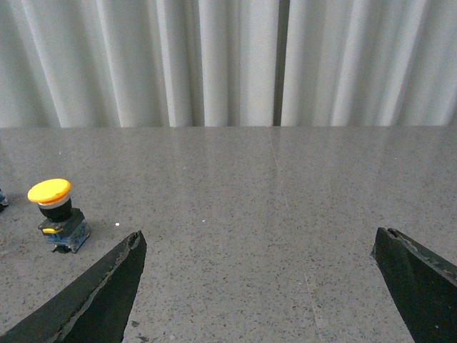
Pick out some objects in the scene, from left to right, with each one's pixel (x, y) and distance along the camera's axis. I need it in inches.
1. yellow capped black robot: [65, 226]; 11.8 in
2. white curtain: [79, 63]; 24.9 in

